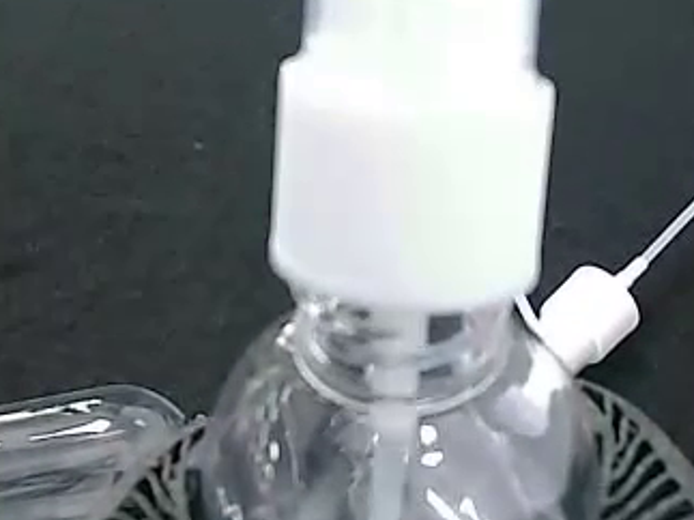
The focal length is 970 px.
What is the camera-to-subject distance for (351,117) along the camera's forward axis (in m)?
0.08

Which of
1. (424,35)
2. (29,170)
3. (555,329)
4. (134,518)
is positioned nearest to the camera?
(424,35)

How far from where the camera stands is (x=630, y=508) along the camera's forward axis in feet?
0.33

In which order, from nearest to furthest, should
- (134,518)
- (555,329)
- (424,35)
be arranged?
(424,35) → (134,518) → (555,329)

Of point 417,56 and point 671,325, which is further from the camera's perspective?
point 671,325

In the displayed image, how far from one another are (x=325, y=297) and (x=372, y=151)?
0.64 inches

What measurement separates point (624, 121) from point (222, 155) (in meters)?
0.16

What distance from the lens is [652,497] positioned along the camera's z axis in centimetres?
10.1

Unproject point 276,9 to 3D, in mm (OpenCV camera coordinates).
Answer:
(-32, -113, 448)

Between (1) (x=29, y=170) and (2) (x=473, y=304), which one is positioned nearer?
(2) (x=473, y=304)

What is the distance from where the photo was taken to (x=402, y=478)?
100 millimetres

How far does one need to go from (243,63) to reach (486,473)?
34.2 centimetres

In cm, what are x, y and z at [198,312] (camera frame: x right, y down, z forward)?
(-5.0, 1.8, 33.4)

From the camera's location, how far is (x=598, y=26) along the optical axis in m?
0.43

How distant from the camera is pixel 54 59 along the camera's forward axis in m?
0.43

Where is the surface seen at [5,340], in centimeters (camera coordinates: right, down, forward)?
(-10.9, 2.6, 32.6)

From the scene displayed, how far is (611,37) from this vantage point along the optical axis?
1.408 ft

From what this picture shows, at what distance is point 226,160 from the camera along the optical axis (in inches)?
15.10

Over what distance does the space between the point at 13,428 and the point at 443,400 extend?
23.1cm

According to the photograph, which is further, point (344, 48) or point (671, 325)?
point (671, 325)

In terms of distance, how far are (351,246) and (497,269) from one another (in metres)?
0.01

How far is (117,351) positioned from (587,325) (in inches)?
5.90

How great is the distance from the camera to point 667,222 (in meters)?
0.35
